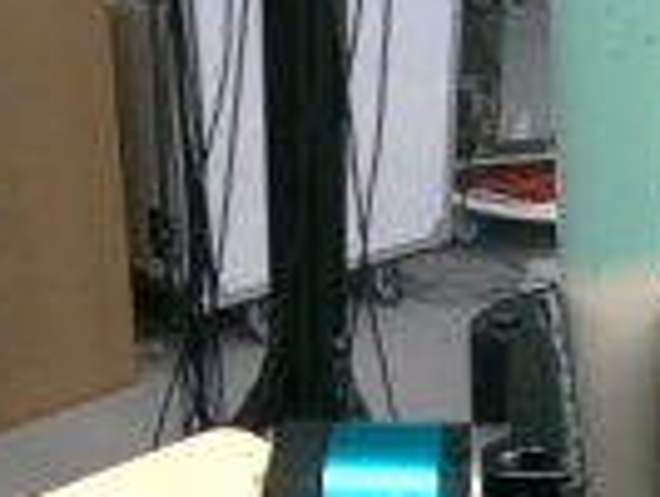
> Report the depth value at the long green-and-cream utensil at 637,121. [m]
About 0.084 m.
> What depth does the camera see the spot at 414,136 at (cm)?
About 254.0 cm.
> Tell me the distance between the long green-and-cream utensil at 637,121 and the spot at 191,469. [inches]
About 25.4 in.
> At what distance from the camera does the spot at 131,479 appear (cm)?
About 69.0 cm.
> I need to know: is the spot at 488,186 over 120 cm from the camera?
Yes.
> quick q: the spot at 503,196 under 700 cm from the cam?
Yes.
